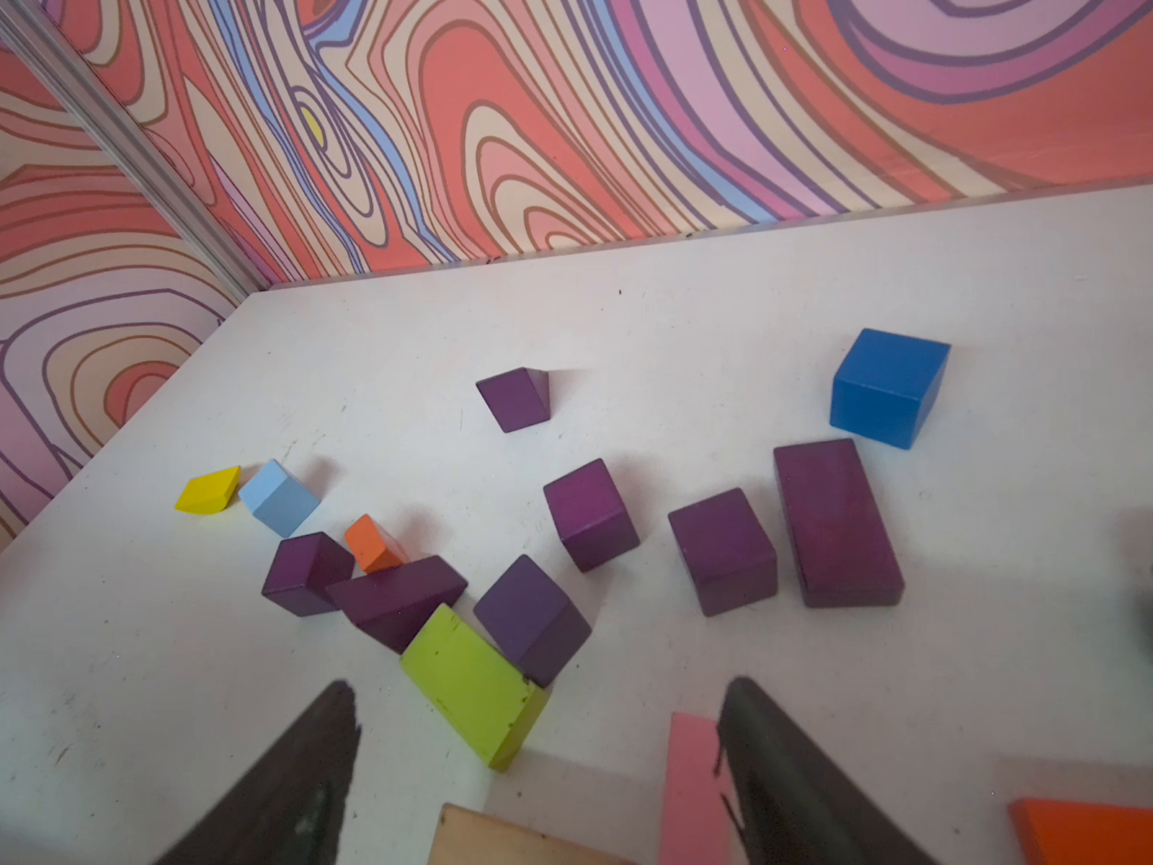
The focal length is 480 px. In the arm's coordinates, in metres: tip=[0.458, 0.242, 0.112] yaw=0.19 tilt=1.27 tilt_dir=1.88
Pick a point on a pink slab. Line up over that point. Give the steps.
Pink slab: pixel (692, 786)
Where the gripper would land: (643, 810)
Gap right in the image ≈ 0.019 m
Gap up in the image ≈ 0.000 m
Image right, in the arm's axes = (cos(yaw), sin(yaw)) = (cos(0.19), sin(0.19)) = (0.982, 0.189)
Image up, in the arm's axes = (-sin(yaw), cos(yaw)) = (-0.189, 0.982)
Move = gap right × image right + gap up × image up = 0.019 × (0.982, 0.189) + 0.000 × (-0.189, 0.982) = (0.019, 0.004) m
New position = tip + move = (0.458, 0.242) + (0.019, 0.004) = (0.477, 0.246) m
Length of the move = √(0.019² + 0.004²) = 0.019 m
Lined up before the move (within 0.02 m)? 0.019 < 0.02, so yes
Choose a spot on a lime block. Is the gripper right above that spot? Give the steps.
Lime block: pixel (474, 685)
Where the gripper would land: (643, 810)
Gap right in the image ≈ -0.060 m
Gap up in the image ≈ 0.039 m
Image right, in the arm's axes = (cos(yaw), sin(yaw)) = (cos(0.19), sin(0.19)) = (0.982, 0.189)
Image up, in the arm's axes = (-sin(yaw), cos(yaw)) = (-0.189, 0.982)
Move = gap right × image right + gap up × image up = -0.060 × (0.982, 0.189) + 0.039 × (-0.189, 0.982) = (-0.066, 0.027) m
New position = tip + move = (0.458, 0.242) + (-0.066, 0.027) = (0.392, 0.269) m
Length of the move = √((-0.066)² + 0.027²) = 0.071 m
Lined up (within 0.02 m)? 0.071 ≥ 0.02, so no
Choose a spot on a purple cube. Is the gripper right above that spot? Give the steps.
Purple cube: pixel (532, 617)
Where the gripper would land: (643, 810)
Gap right in the image ≈ -0.028 m
Gap up in the image ≈ 0.053 m
Image right, in the arm's axes = (cos(yaw), sin(yaw)) = (cos(0.19), sin(0.19)) = (0.982, 0.189)
Image up, in the arm's axes = (-sin(yaw), cos(yaw)) = (-0.189, 0.982)
Move = gap right × image right + gap up × image up = -0.028 × (0.982, 0.189) + 0.053 × (-0.189, 0.982) = (-0.038, 0.047) m
New position = tip + move = (0.458, 0.242) + (-0.038, 0.047) = (0.420, 0.289) m
Length of the move = √((-0.038)² + 0.047²) = 0.060 m
Lined up (within 0.02 m)? 0.060 ≥ 0.02, so no
